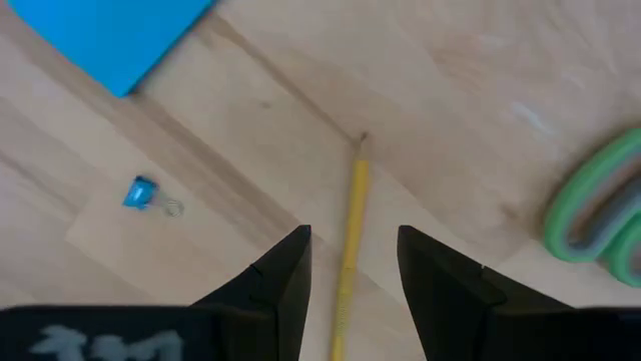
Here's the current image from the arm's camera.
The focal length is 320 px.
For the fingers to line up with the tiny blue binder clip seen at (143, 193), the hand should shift 3.8 in to the left.
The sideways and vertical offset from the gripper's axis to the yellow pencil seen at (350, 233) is 0.1 in to the right and 1.0 in down.
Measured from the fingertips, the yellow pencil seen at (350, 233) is 2.1 in away.
